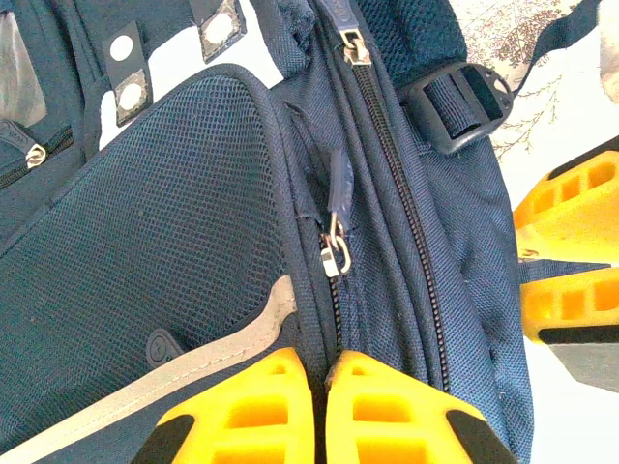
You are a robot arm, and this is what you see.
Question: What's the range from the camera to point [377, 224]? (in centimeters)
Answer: about 11.1 cm

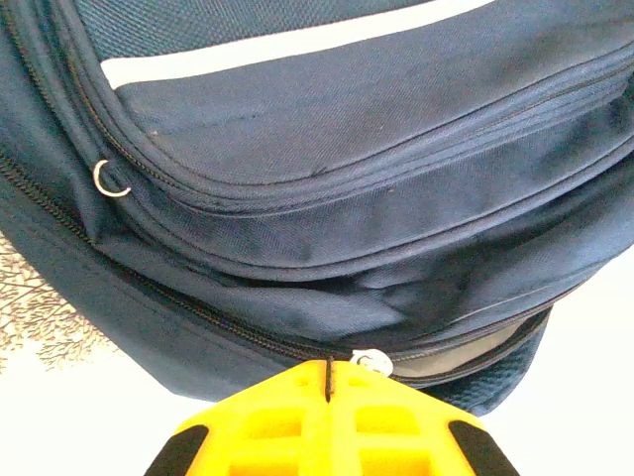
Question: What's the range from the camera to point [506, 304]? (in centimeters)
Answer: about 16.0 cm

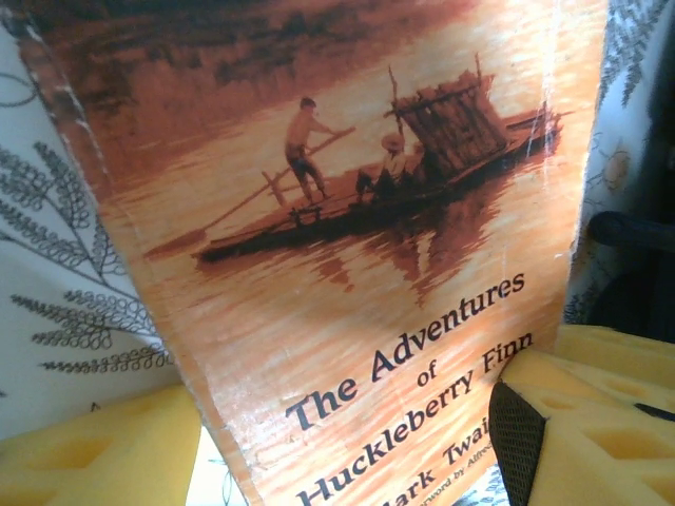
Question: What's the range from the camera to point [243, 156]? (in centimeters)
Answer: about 6.3 cm

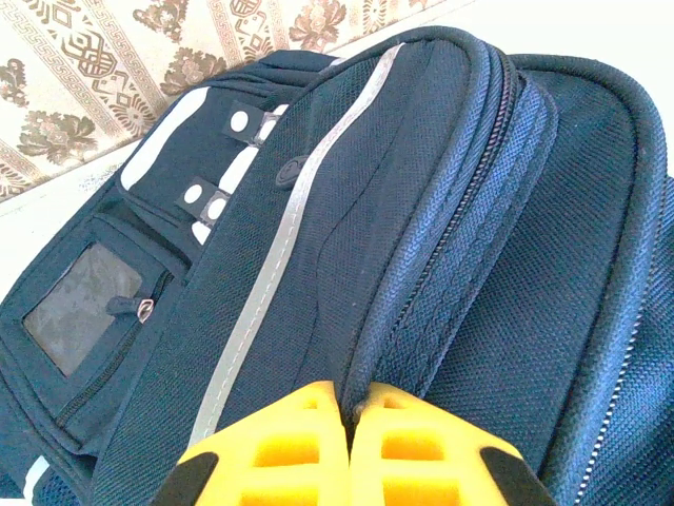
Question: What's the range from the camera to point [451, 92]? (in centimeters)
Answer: about 9.8 cm

